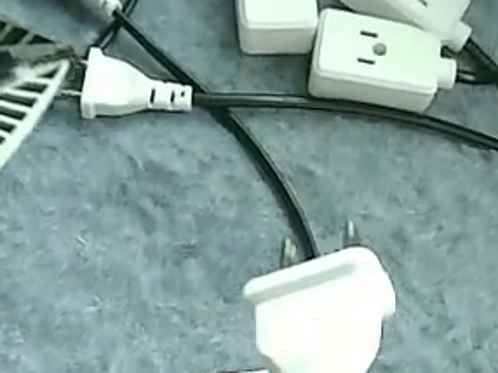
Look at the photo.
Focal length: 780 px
<question>Could you tell me the width of the white plug at pixel column 371, row 61? A rough figure will do. Reply in plain English.</question>
<answer>Side to side, the width of the white plug at pixel column 371, row 61 is about 32 mm.</answer>
<question>Can you tell how far the white plug at pixel column 371, row 61 is from the camera? A rough figure will do. Reply in plain English.</question>
<answer>Relative to the camera, the white plug at pixel column 371, row 61 sits at a depth of 300 mm.</answer>
<question>Check the length of the white plug at pixel column 371, row 61. A rough figure will do. Reply in plain English.</question>
<answer>End to end, the white plug at pixel column 371, row 61 spans about 57 mm.</answer>
